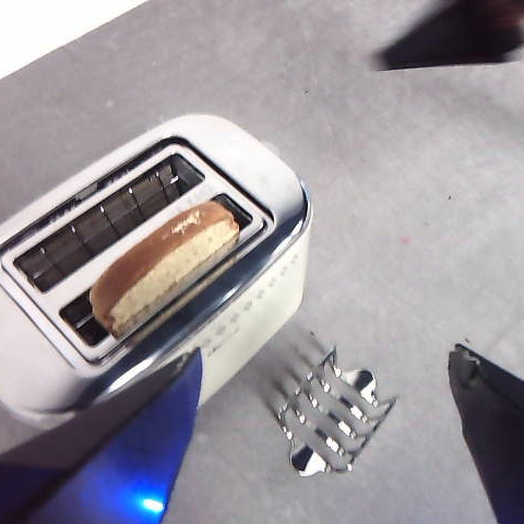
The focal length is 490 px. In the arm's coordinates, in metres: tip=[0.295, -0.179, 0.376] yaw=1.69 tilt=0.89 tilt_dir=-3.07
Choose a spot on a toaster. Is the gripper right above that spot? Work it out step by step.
Toaster: at (46, 357)
Where the gripper would land: (309, 499)
Offset right in the image ≈ -0.167 m
Offset up in the image ≈ 0.065 m
Image right, in the arm's axes = (cos(yaw), sin(yaw)) = (cos(1.69), sin(1.69)) = (-0.119, 0.993)
Image up, in the arm's axes = (-sin(yaw), cos(yaw)) = (-0.993, -0.119)
Move = offset right × image right + offset up × image up = -0.167 × (-0.119, 0.993) + 0.065 × (-0.993, -0.119) = (-0.045, -0.174) m
New position = tip + move = (0.295, -0.179) + (-0.045, -0.174) = (0.250, -0.353) m
Length of the move = √((-0.045)² + (-0.174)²) = 0.180 m
Lined up (within 0.02 m)? 0.180 ≥ 0.02, so no
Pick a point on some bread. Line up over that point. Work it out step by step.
Bread: at (140, 278)
Where the gripper would land: (309, 499)
Offset right in the image ≈ -0.102 m
Offset up in the image ≈ 0.096 m
Image right, in the arm's axes = (cos(yaw), sin(yaw)) = (cos(1.69), sin(1.69)) = (-0.119, 0.993)
Image up, in the arm's axes = (-sin(yaw), cos(yaw)) = (-0.993, -0.119)
Move = offset right × image right + offset up × image up = -0.102 × (-0.119, 0.993) + 0.096 × (-0.993, -0.119) = (-0.083, -0.113) m
New position = tip + move = (0.295, -0.179) + (-0.083, -0.113) = (0.212, -0.292) m
Length of the move = √((-0.083)² + (-0.113)²) = 0.140 m
Lined up already (within 0.02 m)? 0.140 ≥ 0.02, so no
